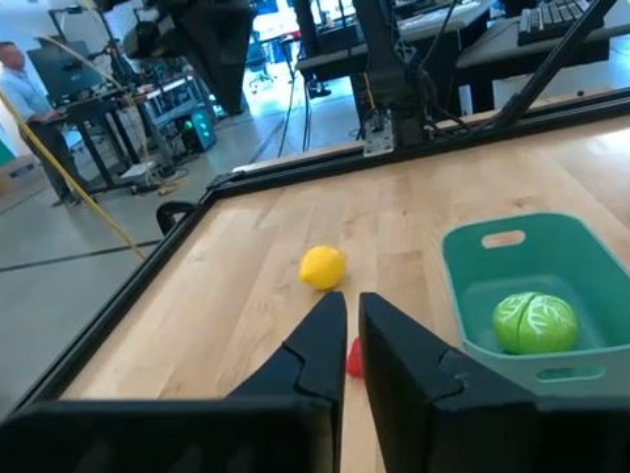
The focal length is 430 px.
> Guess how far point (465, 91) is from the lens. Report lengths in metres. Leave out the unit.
1.02
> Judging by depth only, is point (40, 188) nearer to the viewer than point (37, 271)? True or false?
false
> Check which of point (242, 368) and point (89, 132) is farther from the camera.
point (89, 132)
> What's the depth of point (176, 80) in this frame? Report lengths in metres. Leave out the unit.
4.57
